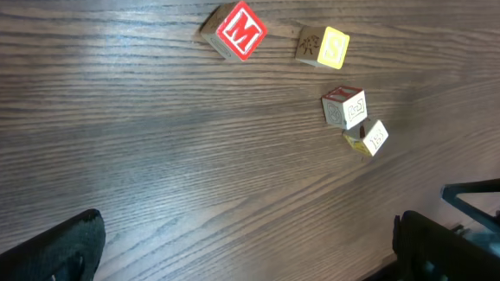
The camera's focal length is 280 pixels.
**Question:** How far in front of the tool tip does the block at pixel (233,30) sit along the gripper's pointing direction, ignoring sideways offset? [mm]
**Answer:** about 129 mm

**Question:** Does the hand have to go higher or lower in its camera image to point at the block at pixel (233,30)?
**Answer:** up

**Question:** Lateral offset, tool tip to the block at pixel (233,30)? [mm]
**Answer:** 8 mm to the left

